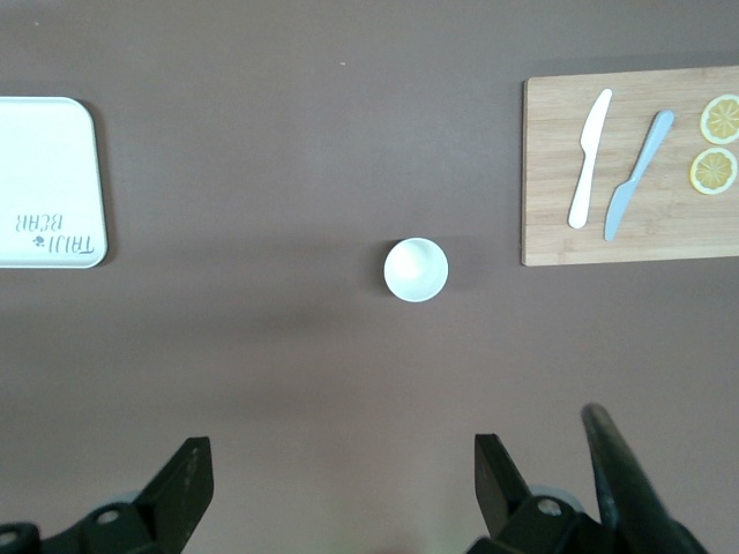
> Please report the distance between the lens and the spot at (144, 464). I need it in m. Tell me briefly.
The spot at (144, 464) is at a depth of 0.676 metres.
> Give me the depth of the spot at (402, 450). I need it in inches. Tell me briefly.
The z-distance from the camera to the spot at (402, 450) is 26.3 inches.
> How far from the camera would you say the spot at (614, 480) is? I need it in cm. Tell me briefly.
The spot at (614, 480) is at a depth of 10.6 centimetres.
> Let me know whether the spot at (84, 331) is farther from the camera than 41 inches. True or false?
false
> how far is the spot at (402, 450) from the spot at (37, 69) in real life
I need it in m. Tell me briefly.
The real-world distance between the spot at (37, 69) and the spot at (402, 450) is approximately 0.712 metres.
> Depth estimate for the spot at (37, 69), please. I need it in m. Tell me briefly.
The spot at (37, 69) is at a depth of 0.563 metres.
